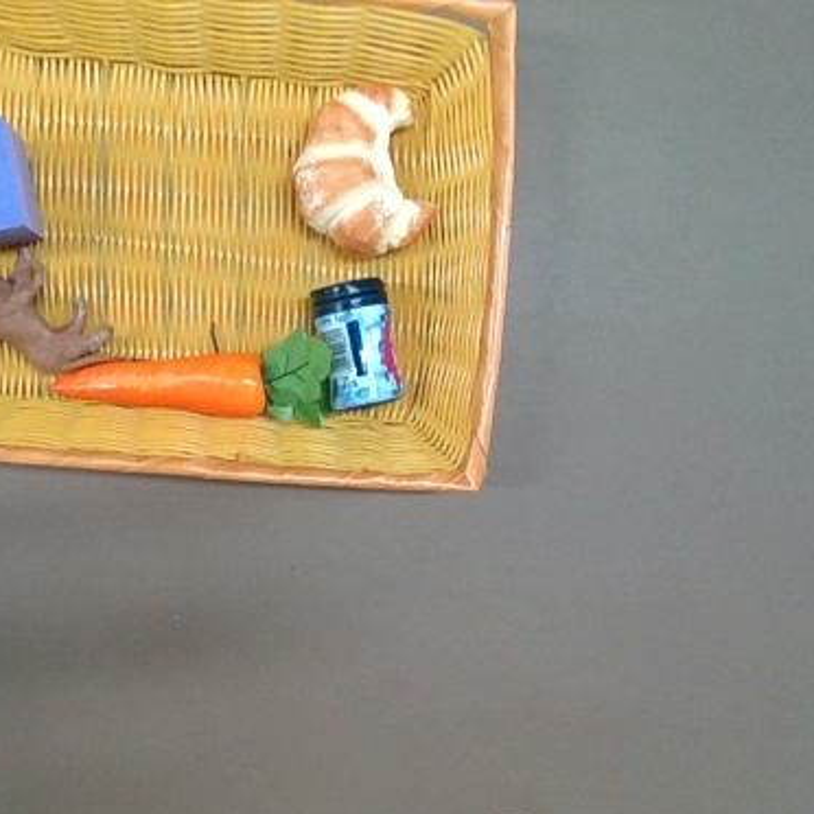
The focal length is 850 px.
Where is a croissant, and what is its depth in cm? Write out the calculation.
Pixel: (351, 198)
Endpoints: (341, 94), (378, 254)
Size in pixels = sqrt((378 - 341)^2 + (254 - 94)^2) = 164 px
Physical size: about 9.6 cm
Depth = focal length * physical size / size in pixels = 850 * 9.6 / 164 = 49.8 cm
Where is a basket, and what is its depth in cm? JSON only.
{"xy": [163, 114], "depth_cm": 54.8}
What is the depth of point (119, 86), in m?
0.543
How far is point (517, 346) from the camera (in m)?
0.580
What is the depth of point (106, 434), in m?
0.549
